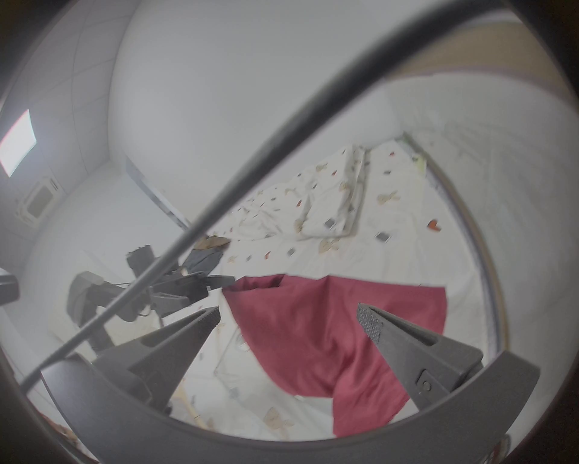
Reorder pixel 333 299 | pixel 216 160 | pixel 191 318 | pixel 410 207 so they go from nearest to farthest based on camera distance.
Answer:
pixel 191 318 < pixel 333 299 < pixel 410 207 < pixel 216 160

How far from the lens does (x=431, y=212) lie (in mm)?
340

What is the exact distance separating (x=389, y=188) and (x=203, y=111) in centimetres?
134.4

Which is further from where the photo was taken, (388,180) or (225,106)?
(225,106)

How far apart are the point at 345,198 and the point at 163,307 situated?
565 mm

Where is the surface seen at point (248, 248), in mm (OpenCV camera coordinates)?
(-226, 81, 861)

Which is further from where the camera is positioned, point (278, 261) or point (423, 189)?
point (278, 261)

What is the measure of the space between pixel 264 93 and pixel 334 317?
113.8cm

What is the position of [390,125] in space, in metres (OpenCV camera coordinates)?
(0.579, -0.611, 0.675)

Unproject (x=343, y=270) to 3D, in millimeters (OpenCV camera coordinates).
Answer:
(151, 100, 409)

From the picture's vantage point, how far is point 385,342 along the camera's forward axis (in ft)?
0.200

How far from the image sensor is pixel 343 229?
1.521ft

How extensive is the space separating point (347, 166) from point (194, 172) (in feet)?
5.137

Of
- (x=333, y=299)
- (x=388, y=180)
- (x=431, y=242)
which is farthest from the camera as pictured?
(x=388, y=180)

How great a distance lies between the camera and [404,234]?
14.15 inches

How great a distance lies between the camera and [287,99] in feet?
2.473

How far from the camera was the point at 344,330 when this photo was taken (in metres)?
0.188

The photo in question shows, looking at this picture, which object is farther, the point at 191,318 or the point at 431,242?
the point at 431,242

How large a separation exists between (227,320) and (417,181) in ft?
2.865

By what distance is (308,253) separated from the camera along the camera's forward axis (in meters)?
0.542

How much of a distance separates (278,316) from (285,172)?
1.076 m

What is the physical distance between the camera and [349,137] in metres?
0.809

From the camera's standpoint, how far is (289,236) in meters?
0.636
